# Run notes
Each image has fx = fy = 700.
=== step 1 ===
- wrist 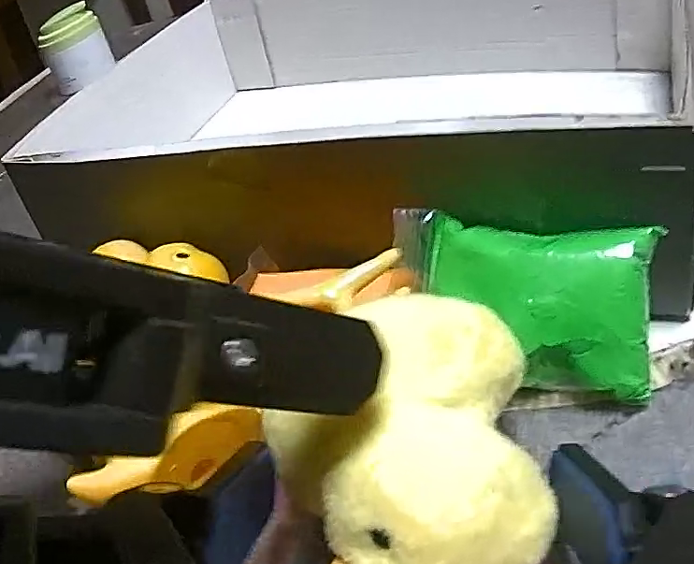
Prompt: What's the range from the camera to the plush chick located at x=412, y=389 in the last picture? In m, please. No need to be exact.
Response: 0.15m

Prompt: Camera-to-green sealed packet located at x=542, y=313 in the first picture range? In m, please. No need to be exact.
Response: 0.19m

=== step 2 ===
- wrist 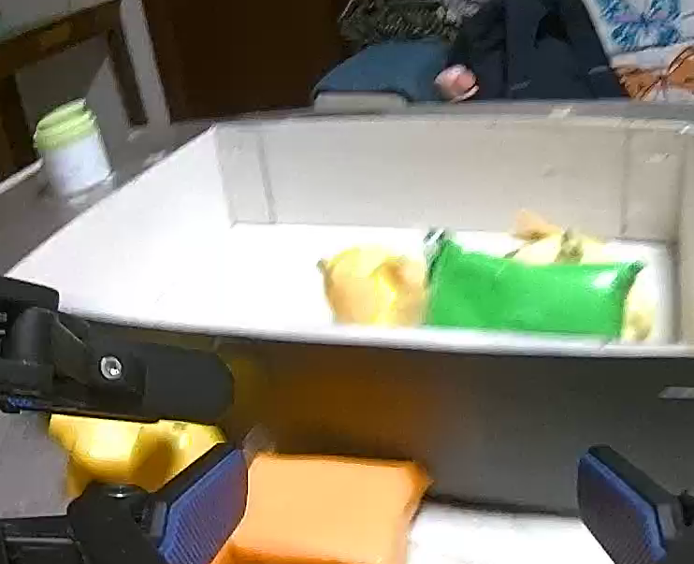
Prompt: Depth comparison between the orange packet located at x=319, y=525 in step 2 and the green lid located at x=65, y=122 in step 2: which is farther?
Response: The green lid

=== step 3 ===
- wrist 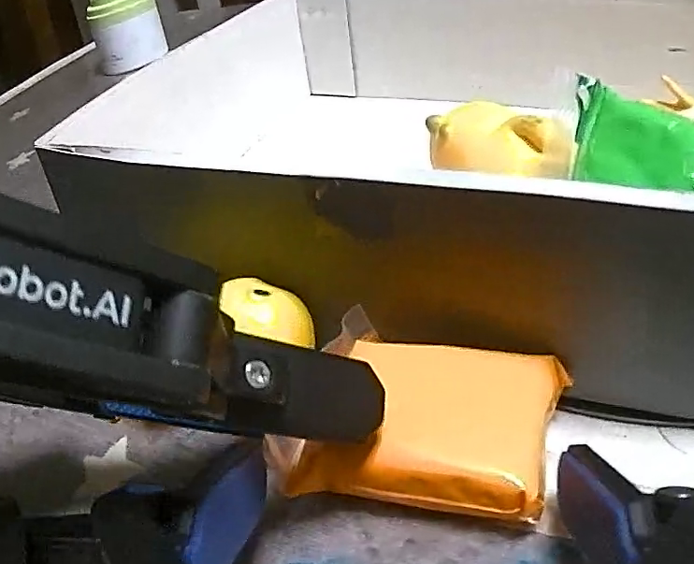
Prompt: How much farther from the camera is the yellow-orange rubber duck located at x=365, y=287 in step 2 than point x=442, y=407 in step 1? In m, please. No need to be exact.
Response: 0.11m

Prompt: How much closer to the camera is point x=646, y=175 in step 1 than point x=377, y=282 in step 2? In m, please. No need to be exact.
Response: 0.09m

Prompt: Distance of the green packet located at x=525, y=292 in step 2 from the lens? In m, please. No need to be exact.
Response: 0.21m

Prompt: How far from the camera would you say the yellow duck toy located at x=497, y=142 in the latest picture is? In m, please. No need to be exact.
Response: 0.22m

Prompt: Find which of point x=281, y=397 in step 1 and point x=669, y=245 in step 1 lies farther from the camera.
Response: Point x=669, y=245 in step 1

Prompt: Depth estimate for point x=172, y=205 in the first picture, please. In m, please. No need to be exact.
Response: 0.25m

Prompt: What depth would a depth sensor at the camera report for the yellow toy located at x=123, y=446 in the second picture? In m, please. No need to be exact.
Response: 0.24m

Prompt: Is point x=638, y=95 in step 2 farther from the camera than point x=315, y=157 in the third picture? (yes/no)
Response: Yes

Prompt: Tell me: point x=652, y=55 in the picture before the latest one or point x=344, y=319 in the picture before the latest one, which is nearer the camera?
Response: Point x=344, y=319 in the picture before the latest one

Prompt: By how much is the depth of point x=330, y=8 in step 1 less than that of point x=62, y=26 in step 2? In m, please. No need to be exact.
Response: 1.77m

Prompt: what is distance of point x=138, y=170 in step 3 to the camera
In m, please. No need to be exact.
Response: 0.21m

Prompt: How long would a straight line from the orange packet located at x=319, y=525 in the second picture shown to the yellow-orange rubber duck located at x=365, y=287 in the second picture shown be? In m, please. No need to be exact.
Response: 0.10m

